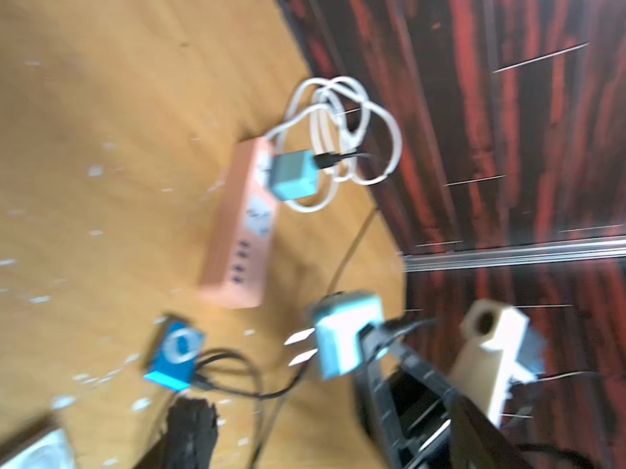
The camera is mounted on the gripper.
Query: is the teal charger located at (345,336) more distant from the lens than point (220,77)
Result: No
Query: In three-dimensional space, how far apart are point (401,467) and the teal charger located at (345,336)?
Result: Roughly 7.4 centimetres
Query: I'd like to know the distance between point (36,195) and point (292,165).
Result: Roughly 20.0 centimetres
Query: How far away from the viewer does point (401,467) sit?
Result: Roughly 18.8 centimetres
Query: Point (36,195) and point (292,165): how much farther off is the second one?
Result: Roughly 13.7 centimetres
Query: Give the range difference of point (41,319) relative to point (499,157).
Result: Roughly -42.5 centimetres
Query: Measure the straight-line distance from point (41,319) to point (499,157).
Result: Roughly 68.5 centimetres
